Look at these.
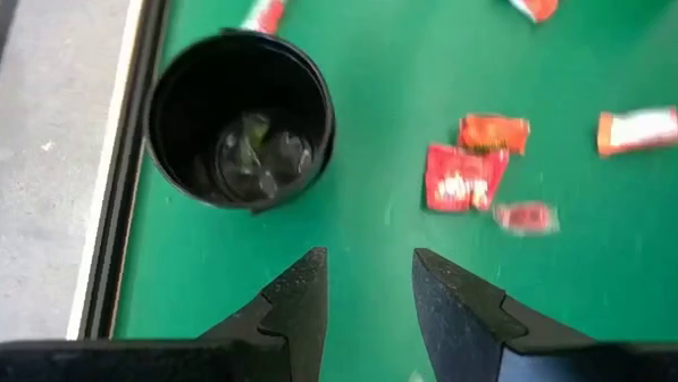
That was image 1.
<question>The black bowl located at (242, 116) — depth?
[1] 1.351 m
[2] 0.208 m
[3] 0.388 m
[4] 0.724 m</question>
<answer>3</answer>
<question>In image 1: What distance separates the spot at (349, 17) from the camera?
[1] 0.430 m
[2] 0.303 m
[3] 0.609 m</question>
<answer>1</answer>
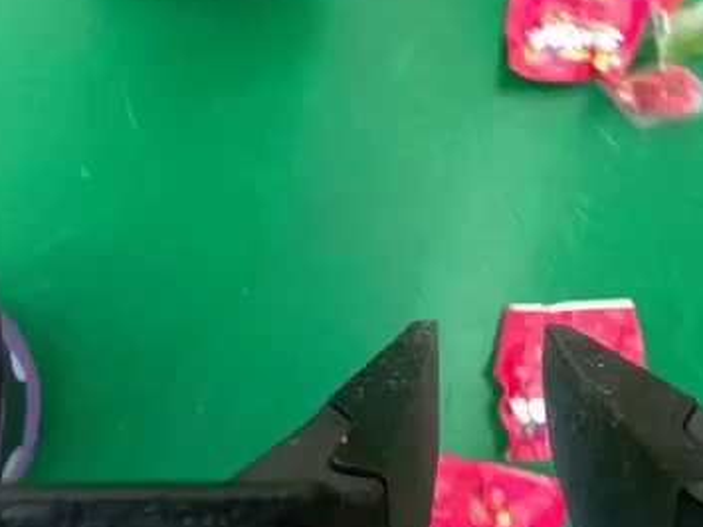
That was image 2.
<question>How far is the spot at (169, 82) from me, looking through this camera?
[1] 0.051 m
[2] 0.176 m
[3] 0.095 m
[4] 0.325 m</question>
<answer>4</answer>
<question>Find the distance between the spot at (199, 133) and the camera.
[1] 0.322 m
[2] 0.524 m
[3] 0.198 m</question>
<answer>1</answer>
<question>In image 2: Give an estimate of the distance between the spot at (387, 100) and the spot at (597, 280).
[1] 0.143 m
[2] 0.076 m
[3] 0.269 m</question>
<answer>1</answer>
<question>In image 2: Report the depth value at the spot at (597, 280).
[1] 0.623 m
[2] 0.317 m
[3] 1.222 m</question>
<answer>2</answer>
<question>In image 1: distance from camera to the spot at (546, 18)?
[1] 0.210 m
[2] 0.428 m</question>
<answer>2</answer>
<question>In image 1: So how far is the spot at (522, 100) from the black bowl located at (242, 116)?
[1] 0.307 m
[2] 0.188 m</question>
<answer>1</answer>
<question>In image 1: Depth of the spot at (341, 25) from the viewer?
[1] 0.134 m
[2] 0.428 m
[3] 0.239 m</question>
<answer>2</answer>
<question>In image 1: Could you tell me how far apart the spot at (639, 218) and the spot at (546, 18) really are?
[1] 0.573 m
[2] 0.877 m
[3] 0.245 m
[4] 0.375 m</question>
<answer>3</answer>
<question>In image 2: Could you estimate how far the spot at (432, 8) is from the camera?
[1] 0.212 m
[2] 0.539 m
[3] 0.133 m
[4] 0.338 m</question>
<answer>4</answer>
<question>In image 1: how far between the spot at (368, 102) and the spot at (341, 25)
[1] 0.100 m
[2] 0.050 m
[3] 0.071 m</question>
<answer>1</answer>
